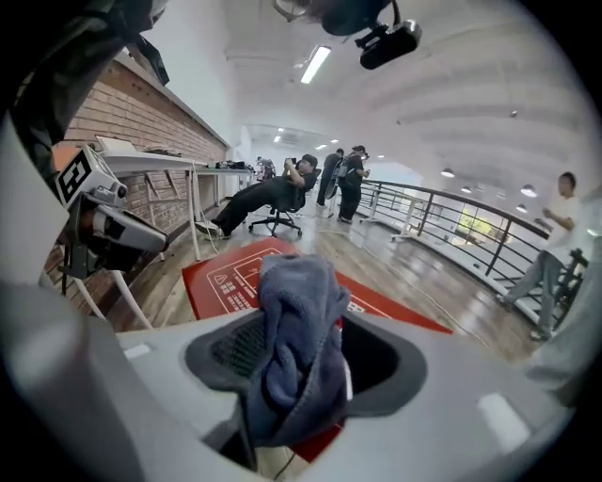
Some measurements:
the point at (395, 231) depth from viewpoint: 2.68 metres
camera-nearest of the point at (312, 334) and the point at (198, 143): The point at (312, 334)
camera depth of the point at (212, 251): 1.21 metres
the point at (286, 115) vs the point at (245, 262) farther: The point at (286, 115)
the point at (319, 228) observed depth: 2.22 metres
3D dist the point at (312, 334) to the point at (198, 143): 2.71 metres
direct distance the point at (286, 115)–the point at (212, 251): 3.94 metres
